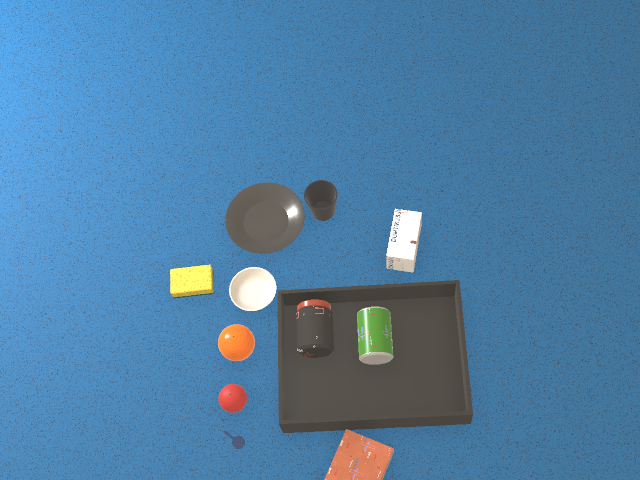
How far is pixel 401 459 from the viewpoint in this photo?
6.563 ft

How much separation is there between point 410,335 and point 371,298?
0.395ft

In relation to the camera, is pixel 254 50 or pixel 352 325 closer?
pixel 352 325

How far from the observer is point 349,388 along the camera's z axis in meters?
2.073

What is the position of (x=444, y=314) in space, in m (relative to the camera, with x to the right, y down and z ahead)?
(0.278, 0.166, 2.129)

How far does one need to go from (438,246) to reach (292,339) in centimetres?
40.1

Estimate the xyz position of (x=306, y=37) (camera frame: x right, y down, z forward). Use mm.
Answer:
(-35, -529, 2495)

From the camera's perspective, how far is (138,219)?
2.299 m

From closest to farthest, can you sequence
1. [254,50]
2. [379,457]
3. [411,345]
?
[379,457] → [411,345] → [254,50]

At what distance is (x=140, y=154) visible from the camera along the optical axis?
237.9 centimetres

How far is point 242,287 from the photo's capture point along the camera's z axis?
219.5cm

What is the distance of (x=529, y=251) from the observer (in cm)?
218.2

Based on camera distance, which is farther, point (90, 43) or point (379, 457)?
point (90, 43)

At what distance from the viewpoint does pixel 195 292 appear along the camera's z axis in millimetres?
2181

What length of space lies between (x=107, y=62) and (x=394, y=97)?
763 mm

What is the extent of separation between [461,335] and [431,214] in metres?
0.341

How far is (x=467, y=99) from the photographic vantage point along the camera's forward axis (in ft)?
7.785
